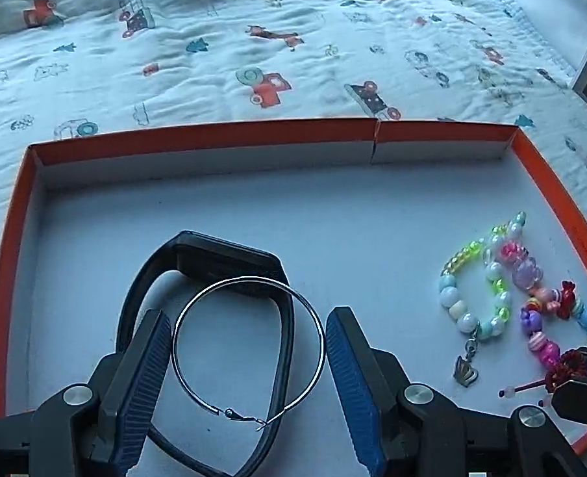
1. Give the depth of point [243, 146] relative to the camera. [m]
approximately 0.199 meters
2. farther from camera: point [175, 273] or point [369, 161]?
point [369, 161]
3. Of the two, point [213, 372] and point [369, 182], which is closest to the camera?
point [213, 372]
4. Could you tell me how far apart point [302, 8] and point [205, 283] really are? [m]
approximately 0.295 meters
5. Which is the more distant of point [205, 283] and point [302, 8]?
point [302, 8]
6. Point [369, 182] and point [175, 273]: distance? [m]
approximately 0.117 meters
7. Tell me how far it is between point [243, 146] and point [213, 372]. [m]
approximately 0.112 meters
